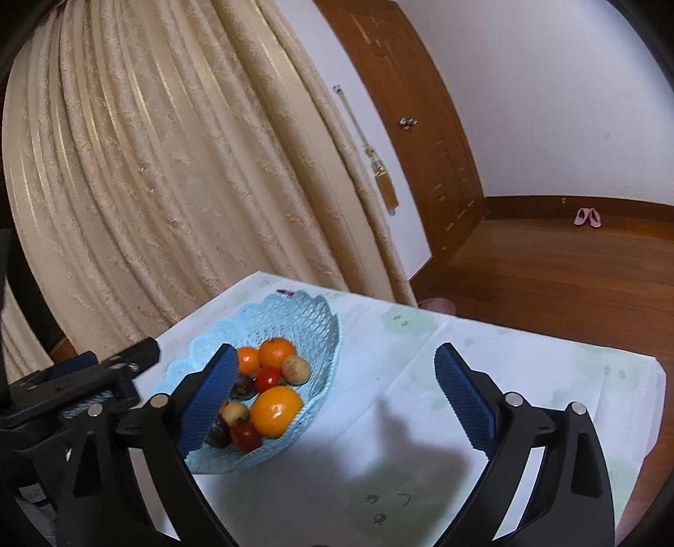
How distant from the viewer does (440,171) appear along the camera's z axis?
149.6 centimetres

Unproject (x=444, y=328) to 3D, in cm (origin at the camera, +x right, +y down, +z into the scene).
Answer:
(9.4, 4.5, 20.4)

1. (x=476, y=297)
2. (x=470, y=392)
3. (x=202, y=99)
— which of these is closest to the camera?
(x=470, y=392)

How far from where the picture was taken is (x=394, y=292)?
3.532 ft

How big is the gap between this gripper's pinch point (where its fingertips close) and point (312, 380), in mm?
103

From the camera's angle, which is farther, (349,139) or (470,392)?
(349,139)

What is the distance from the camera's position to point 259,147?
0.725m

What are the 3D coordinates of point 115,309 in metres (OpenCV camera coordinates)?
(-0.581, 0.087, 0.503)

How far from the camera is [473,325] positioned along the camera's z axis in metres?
0.191

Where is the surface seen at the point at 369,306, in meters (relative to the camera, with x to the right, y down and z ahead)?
(0.039, 0.033, 0.283)

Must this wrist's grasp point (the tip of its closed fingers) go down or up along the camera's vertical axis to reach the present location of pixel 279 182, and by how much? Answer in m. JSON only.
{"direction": "up", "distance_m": 0.335}

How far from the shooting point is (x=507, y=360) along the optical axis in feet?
0.482

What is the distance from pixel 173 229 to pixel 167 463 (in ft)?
2.341

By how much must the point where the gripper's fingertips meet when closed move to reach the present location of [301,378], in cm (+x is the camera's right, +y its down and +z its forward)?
(-2.9, 5.1, 7.9)

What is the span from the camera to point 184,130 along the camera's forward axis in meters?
0.631

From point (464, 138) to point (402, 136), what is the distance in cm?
87.7

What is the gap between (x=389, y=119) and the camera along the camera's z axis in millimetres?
1195

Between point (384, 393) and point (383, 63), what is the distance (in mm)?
1705

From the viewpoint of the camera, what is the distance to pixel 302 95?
74.5 centimetres

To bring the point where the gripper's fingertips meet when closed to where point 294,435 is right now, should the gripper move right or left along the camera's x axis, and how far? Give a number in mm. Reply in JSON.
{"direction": "left", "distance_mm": 25}

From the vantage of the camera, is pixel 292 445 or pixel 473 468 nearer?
pixel 473 468

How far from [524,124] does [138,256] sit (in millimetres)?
2332

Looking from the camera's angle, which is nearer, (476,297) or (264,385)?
(264,385)

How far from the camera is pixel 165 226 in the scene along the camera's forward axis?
0.618 meters

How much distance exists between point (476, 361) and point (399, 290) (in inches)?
36.65

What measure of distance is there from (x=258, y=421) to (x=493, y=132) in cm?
225.6

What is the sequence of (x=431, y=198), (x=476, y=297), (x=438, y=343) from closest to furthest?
(x=438, y=343) < (x=476, y=297) < (x=431, y=198)
